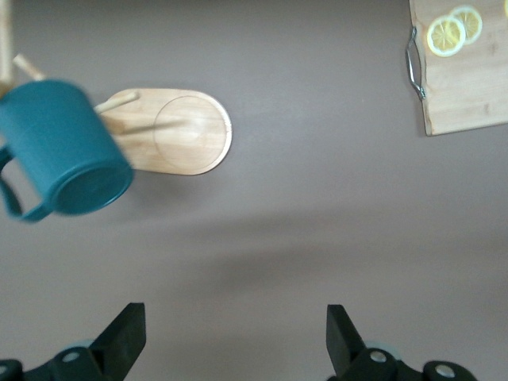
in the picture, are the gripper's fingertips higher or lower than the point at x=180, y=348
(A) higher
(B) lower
(A) higher
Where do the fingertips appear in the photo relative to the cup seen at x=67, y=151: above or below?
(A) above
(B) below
(B) below
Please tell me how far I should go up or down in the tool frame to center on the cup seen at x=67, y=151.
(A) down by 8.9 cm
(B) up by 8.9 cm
(B) up by 8.9 cm
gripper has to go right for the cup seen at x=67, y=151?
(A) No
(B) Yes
(A) No
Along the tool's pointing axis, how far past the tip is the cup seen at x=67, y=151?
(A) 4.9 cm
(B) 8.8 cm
(B) 8.8 cm
